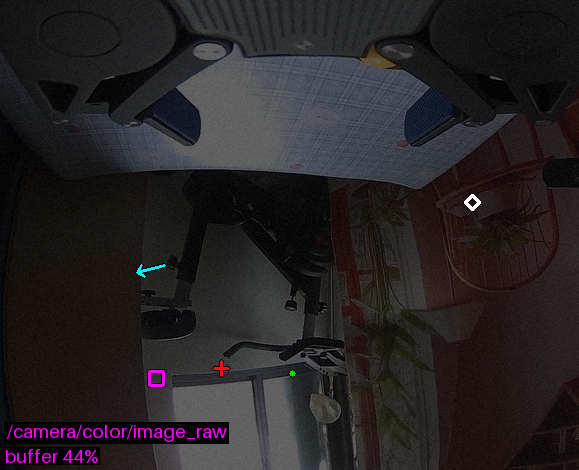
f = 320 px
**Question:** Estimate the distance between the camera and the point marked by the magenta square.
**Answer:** 1179 millimetres

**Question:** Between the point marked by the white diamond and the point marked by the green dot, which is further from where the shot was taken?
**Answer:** the point marked by the green dot

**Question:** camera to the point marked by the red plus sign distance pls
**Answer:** 1334 millimetres

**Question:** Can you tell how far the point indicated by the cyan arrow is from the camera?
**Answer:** 652 millimetres

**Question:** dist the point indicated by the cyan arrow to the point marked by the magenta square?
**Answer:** 779 millimetres

